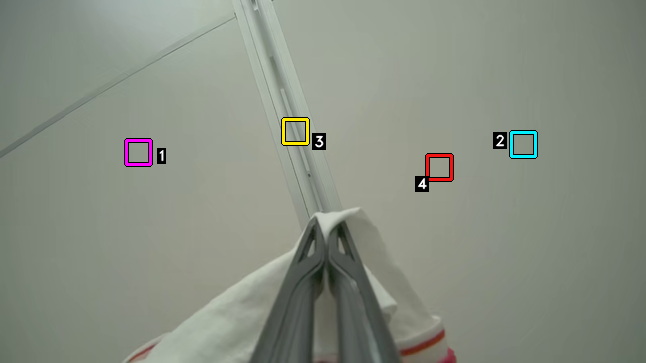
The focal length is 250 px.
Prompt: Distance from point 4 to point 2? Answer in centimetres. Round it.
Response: 11 cm

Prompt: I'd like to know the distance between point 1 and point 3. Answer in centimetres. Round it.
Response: 33 cm

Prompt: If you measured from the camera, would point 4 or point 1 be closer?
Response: point 4

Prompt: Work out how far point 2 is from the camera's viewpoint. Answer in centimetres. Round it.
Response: 34 cm

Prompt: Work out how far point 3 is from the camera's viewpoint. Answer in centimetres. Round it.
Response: 42 cm

